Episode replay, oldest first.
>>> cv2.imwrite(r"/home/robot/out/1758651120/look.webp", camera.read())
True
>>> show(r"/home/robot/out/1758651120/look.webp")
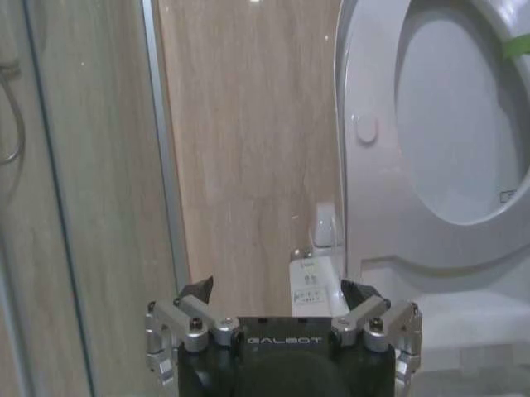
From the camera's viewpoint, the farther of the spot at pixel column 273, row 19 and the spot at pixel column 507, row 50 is the spot at pixel column 273, row 19.
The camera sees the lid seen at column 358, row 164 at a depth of 40.7cm.
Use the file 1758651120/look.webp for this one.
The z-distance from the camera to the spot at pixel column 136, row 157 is 70.6cm.
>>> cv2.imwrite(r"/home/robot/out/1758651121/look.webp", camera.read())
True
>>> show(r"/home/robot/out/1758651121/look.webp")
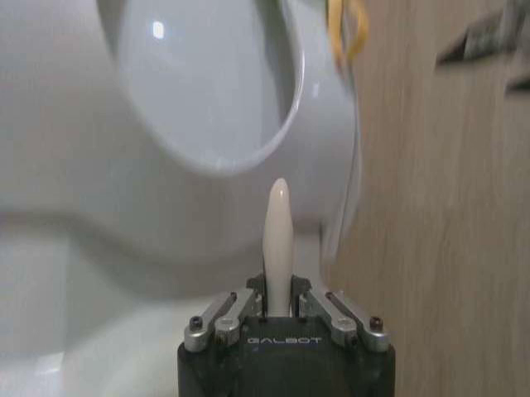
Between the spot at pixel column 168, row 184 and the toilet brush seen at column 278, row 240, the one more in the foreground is the toilet brush seen at column 278, row 240.
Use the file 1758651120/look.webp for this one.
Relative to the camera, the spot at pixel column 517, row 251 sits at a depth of 42.3cm.
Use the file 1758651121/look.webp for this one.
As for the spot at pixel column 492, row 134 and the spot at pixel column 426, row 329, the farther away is the spot at pixel column 426, row 329.
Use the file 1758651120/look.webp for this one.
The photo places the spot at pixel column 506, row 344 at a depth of 39.6cm.
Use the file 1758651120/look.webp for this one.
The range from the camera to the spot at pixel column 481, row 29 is 44.0cm.
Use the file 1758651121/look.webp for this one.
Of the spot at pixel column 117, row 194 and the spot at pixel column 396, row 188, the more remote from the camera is the spot at pixel column 396, row 188.
